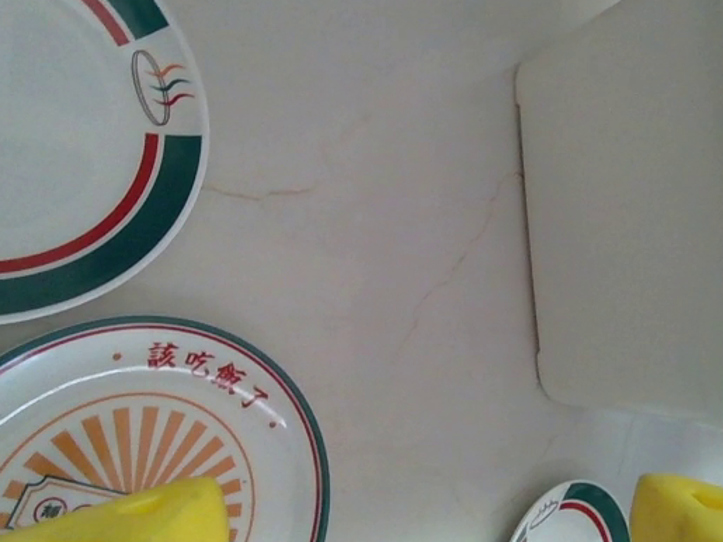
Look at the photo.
[request] which direction does the red-and-green-rimmed plate located at (x=89, y=127) have to move sideways to be centered in the pic?
[reply] right
[request] Which vertical direction, in this photo, should the gripper move to put distance between itself and the red-and-green-rimmed plate located at (x=89, y=127)?
[reply] down
